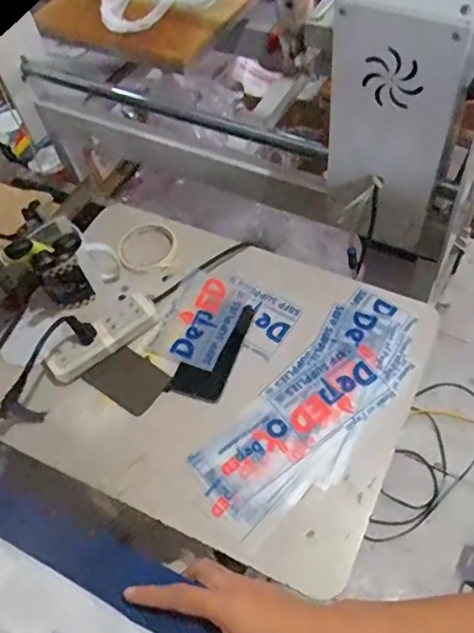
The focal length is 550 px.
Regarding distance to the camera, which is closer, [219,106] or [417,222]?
[417,222]

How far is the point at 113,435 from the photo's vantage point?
0.68 metres

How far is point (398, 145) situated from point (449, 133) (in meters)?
0.07

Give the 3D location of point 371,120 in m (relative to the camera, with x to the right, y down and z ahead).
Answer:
(0.179, -0.260, 0.726)

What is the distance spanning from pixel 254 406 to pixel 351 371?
131 millimetres

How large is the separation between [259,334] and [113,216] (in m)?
0.32

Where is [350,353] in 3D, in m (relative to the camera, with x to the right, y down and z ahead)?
(0.147, 0.049, 0.703)

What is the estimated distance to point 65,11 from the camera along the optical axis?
1.18 metres

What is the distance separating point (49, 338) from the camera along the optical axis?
0.72 metres

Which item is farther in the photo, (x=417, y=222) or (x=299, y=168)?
(x=299, y=168)

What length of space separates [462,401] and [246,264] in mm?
914

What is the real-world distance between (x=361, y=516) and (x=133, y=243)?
497 millimetres

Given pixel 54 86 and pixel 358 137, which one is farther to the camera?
pixel 54 86

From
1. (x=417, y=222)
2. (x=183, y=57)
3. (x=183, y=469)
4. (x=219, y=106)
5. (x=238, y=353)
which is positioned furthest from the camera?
(x=219, y=106)

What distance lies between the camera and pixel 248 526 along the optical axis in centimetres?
60.5

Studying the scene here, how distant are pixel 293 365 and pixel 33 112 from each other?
2.683ft

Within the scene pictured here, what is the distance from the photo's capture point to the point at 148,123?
1106mm

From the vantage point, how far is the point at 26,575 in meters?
0.47

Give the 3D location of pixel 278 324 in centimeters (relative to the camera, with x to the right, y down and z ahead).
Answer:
(5.6, 1.1, 74.2)

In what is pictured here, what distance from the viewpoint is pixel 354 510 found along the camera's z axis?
606 millimetres

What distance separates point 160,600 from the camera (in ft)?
1.44

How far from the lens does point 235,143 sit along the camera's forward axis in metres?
1.03

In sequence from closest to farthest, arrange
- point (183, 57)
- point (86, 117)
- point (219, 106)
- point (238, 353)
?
point (238, 353)
point (183, 57)
point (86, 117)
point (219, 106)
